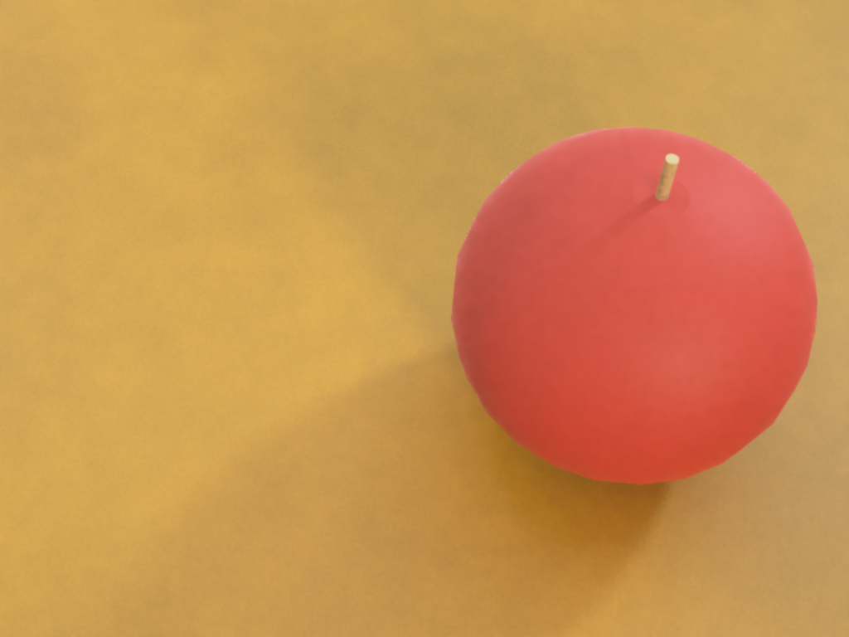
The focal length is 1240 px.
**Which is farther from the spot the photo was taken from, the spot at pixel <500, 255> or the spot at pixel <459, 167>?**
the spot at pixel <459, 167>

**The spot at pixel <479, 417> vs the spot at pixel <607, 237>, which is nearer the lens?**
the spot at pixel <607, 237>

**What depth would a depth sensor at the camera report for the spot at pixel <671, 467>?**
24.4 cm

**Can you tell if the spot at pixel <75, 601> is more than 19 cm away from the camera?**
yes

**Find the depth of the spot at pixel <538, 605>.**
26.0 cm

